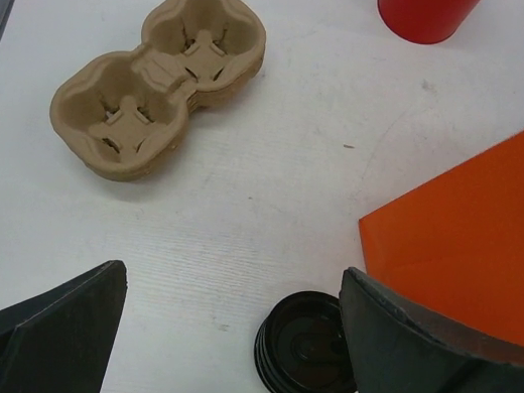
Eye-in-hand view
1. Is the orange paper bag at pixel (472,245) inside 10 cm of the manipulator's finger tips? Answer yes or no.
No.
